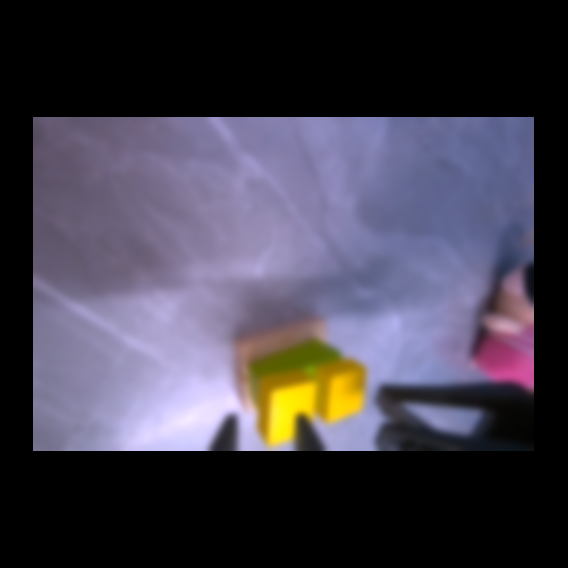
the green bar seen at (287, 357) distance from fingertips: 65 millimetres
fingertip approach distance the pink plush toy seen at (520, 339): 184 millimetres
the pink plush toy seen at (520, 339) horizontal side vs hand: Right
